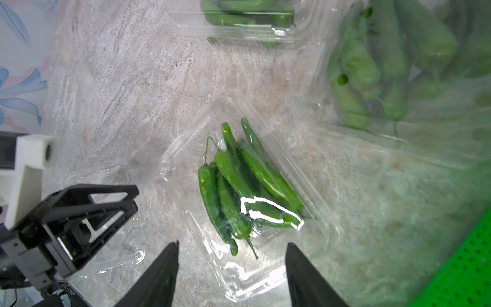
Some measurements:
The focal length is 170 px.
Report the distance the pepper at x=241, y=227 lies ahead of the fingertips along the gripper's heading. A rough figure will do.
8 cm.

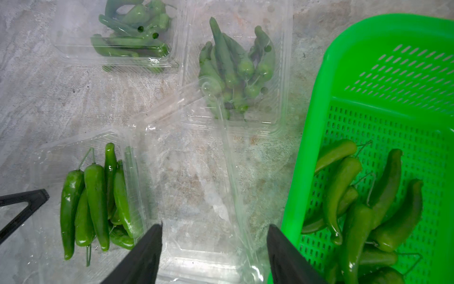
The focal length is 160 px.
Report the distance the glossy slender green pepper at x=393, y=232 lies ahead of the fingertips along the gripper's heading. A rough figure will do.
6 cm.

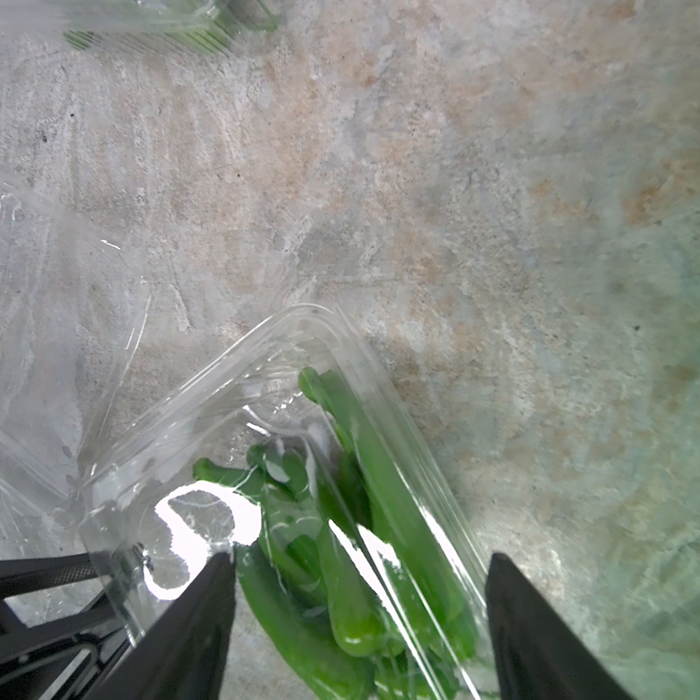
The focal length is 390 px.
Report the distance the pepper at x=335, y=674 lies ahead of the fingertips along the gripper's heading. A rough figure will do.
2 cm.

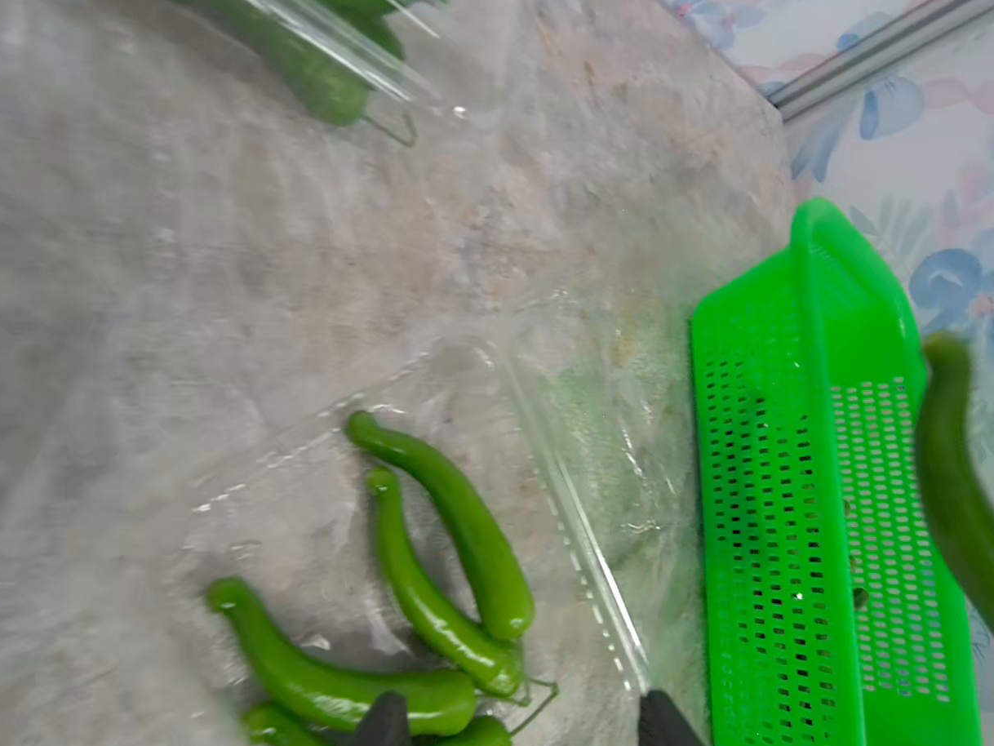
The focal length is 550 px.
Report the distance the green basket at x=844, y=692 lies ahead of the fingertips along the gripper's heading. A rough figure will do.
11 cm.

